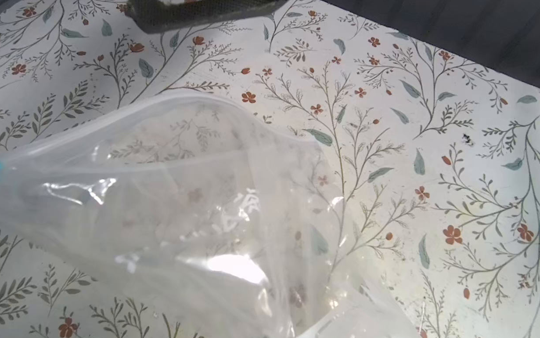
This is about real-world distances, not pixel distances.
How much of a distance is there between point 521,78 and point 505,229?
11.25 inches

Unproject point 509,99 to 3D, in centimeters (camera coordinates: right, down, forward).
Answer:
(30.2, -8.1, 39.0)

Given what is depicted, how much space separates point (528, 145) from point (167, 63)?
433 millimetres

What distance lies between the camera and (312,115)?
343 mm

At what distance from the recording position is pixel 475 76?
1.323 feet

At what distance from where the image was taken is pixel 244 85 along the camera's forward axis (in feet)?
1.16

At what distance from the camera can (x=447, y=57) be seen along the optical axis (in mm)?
417

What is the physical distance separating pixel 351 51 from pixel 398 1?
141 mm

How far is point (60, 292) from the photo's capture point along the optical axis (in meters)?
0.22

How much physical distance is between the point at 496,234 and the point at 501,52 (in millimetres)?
293

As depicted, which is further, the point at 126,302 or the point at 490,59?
the point at 490,59

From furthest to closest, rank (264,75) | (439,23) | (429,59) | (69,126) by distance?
(439,23), (429,59), (264,75), (69,126)

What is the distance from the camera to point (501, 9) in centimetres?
41.9

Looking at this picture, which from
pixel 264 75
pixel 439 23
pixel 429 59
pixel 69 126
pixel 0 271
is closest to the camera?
pixel 0 271

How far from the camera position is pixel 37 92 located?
315mm

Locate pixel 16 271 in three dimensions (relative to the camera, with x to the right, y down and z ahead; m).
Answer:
(-0.206, 0.078, 0.228)

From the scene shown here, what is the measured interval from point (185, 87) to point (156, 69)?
0.145ft

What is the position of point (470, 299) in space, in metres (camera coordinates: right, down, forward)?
(0.177, 0.108, 0.259)

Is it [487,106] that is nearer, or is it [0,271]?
[0,271]

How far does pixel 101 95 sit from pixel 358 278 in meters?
0.32

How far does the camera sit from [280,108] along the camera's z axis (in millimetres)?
342

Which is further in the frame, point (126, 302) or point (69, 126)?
point (69, 126)

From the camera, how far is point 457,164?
0.33 m
